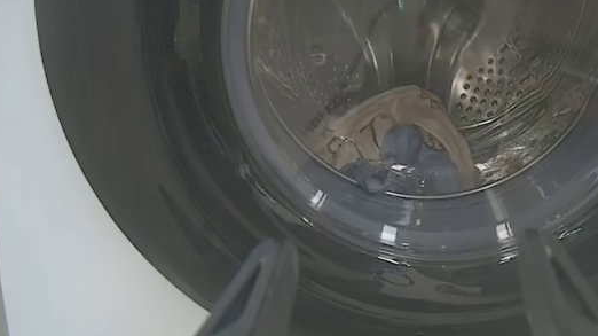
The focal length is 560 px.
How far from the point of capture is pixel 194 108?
375 mm

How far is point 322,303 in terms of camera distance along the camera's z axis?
15.92 inches

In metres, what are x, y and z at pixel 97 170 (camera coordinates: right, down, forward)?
(-0.120, 0.001, 0.378)

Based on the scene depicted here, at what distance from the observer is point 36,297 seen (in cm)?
48.4

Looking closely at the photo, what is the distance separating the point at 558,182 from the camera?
388 millimetres

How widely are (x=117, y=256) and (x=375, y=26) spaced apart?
254mm

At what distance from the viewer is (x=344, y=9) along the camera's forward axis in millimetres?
373

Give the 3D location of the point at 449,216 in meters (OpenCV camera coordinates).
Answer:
(0.116, 0.038, 0.422)

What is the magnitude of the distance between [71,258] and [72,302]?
4.4 cm

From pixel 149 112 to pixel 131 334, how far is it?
0.703 feet

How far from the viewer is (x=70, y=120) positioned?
1.181ft

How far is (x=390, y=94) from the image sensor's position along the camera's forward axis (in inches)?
15.88

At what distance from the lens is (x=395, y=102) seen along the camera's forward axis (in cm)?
40.5

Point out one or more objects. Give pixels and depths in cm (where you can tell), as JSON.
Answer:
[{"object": "white washing machine", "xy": [23, 210], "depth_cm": 44.4}, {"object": "clothes", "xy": [395, 141]}]

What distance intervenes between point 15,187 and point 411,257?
0.283 meters
